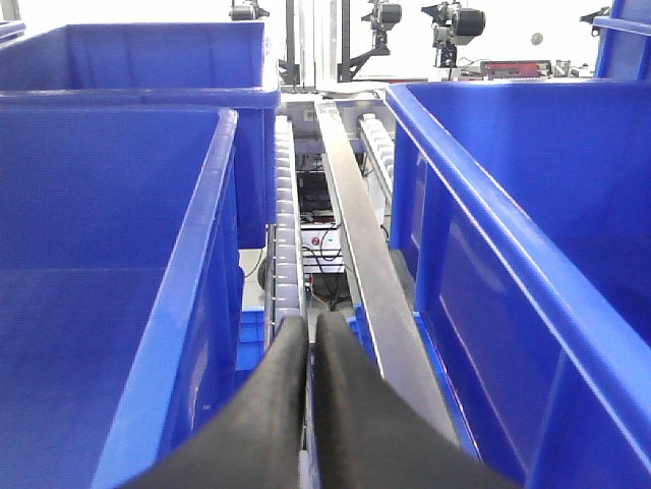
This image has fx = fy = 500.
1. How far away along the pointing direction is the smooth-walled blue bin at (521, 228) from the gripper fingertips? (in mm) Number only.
104
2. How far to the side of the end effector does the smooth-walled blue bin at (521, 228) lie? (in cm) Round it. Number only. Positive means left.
-9
